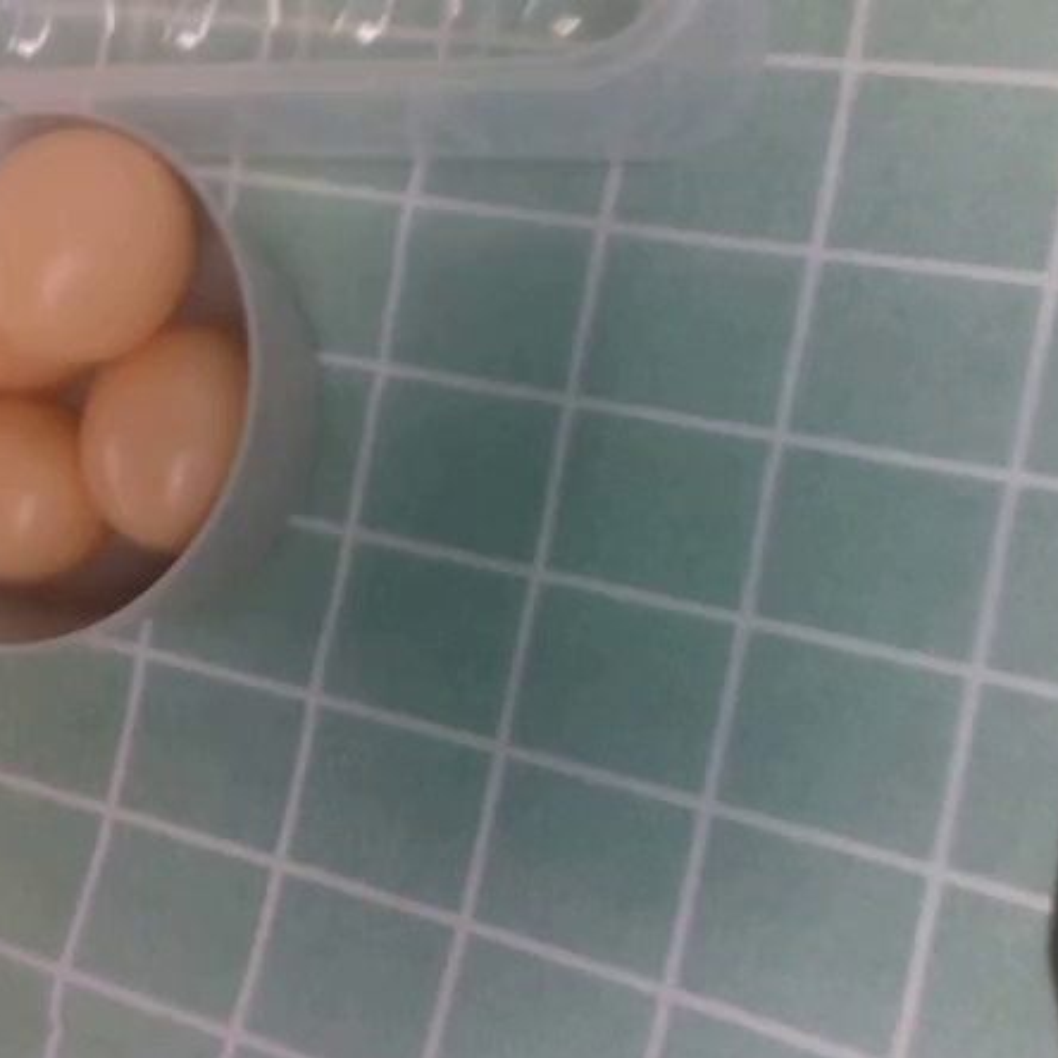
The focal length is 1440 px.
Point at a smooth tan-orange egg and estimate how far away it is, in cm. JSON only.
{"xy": [160, 430], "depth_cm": 29.4}
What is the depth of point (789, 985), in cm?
29.0
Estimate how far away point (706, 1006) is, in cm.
29.5
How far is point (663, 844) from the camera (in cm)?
30.1
